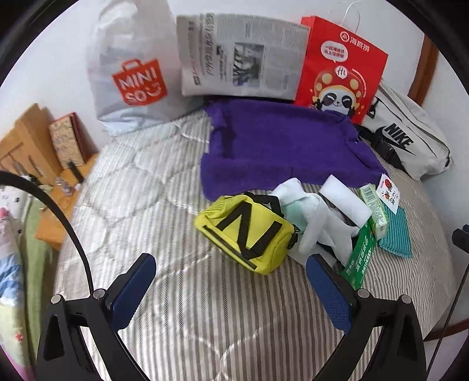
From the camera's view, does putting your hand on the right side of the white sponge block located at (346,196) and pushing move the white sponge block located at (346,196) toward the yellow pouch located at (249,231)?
Yes
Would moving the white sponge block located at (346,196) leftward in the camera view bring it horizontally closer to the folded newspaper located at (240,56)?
Yes
